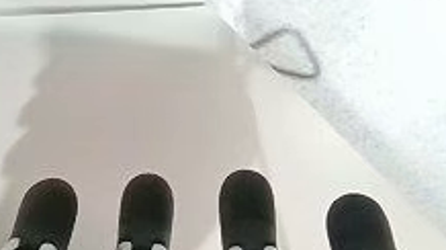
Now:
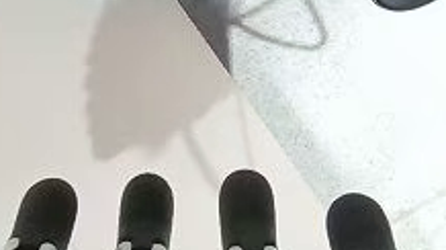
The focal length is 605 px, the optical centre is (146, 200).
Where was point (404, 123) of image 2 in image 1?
out of view
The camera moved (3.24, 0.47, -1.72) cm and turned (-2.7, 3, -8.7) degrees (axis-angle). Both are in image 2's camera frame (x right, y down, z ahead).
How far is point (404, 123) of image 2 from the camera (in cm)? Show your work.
Match in image 1: out of view, so can't triangulate
Depth by eye ≈ 55.2 cm
